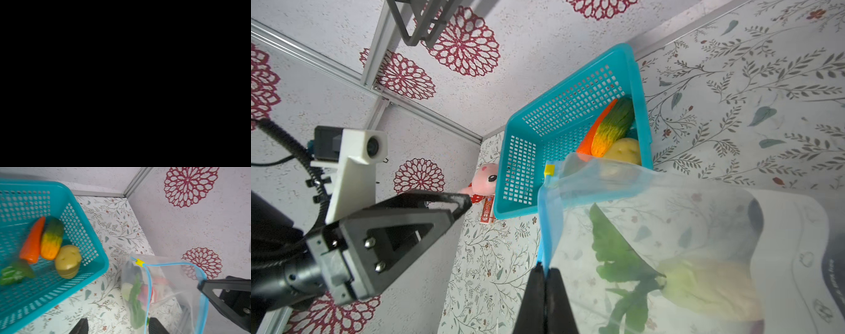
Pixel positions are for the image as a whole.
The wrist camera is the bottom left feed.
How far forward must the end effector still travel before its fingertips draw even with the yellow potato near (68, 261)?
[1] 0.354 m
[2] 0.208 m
2
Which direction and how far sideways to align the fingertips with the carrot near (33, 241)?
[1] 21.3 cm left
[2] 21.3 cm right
1
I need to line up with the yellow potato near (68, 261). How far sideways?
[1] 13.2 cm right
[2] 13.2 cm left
2
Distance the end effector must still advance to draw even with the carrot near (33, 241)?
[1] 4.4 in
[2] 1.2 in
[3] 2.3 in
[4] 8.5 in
4
